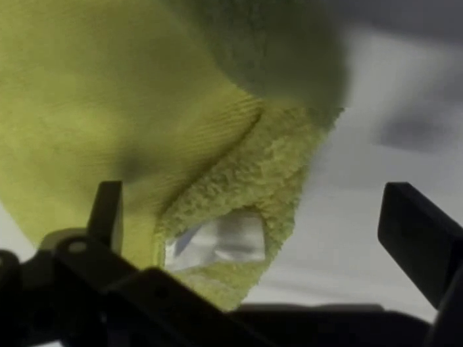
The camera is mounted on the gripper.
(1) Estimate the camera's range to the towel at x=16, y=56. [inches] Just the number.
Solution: 6.1
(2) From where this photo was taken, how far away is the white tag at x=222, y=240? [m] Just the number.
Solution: 0.173
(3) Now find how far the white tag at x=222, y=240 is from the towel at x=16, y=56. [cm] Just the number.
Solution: 9.5
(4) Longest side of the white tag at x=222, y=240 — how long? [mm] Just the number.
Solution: 35
